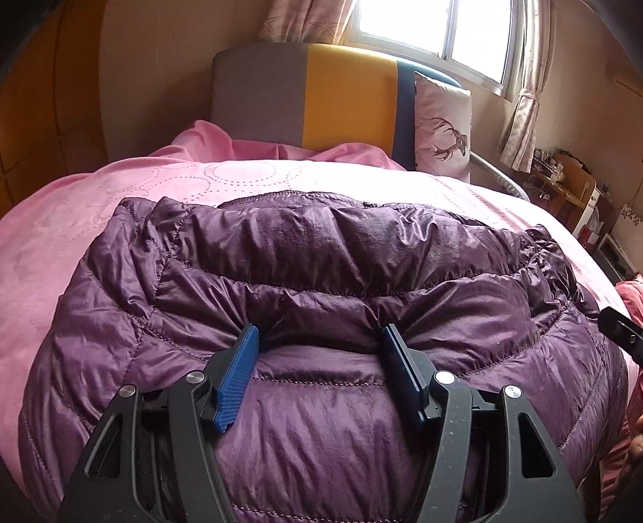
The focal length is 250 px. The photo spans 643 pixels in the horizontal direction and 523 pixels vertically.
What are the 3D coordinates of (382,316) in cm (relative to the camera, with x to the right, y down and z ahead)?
(3.1, 2.3, 12.2)

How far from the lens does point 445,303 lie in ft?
0.39

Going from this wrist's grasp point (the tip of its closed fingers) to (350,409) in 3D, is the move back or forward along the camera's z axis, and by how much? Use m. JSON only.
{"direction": "back", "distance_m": 0.044}

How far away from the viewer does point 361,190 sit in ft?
1.12

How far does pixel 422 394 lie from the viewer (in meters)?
0.07

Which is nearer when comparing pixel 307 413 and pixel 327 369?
pixel 307 413

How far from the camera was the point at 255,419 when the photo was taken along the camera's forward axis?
0.08m

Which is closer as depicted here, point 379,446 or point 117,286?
point 379,446

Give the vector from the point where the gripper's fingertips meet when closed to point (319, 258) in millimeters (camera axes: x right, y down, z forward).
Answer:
(-1, -41, 2)

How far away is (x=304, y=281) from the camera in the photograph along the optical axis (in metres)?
0.13

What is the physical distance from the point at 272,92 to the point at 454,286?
959mm

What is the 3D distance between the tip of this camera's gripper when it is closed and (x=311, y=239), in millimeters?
52

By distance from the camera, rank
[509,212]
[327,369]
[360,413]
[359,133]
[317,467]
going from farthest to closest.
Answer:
1. [359,133]
2. [509,212]
3. [327,369]
4. [360,413]
5. [317,467]

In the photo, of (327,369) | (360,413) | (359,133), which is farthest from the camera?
(359,133)

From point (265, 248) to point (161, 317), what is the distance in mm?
69

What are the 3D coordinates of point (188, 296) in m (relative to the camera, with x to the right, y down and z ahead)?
(-0.070, 0.014, 0.119)

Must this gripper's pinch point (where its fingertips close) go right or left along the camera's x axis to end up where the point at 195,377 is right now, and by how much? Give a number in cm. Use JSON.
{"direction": "left", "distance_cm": 4.1}

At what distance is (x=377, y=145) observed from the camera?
91.3 cm

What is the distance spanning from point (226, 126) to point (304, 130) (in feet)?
0.99

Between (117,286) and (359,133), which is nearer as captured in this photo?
(117,286)

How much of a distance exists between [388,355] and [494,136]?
5.861 feet

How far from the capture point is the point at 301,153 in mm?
854

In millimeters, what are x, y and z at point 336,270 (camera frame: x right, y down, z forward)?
(8, 0, 131)

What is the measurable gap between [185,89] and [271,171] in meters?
1.05

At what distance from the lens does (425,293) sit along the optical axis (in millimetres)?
126

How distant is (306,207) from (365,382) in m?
0.11

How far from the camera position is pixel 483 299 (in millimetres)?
120
